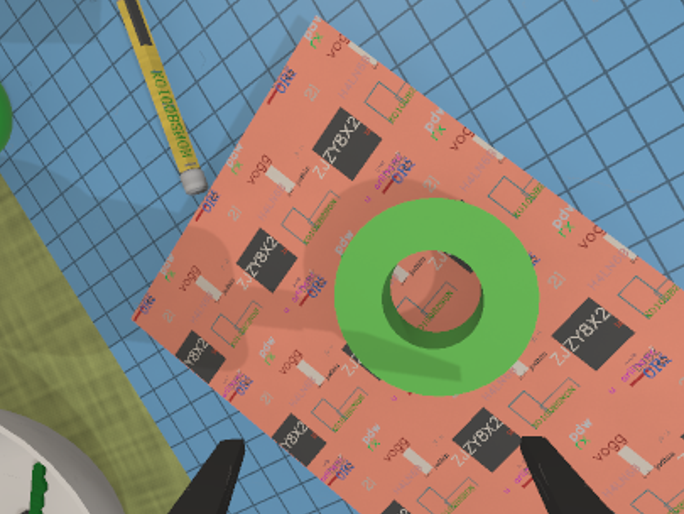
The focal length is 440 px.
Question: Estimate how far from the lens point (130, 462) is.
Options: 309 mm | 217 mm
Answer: 217 mm

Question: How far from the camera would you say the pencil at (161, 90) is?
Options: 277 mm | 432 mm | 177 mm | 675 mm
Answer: 177 mm

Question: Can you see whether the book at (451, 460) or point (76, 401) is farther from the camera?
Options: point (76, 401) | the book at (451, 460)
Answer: point (76, 401)

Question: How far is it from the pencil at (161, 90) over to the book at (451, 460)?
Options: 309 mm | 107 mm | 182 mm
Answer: 182 mm

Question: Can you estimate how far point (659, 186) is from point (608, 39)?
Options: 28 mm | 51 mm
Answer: 51 mm

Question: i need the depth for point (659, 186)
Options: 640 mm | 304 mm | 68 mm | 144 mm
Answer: 144 mm

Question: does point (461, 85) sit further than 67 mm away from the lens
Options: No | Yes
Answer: Yes

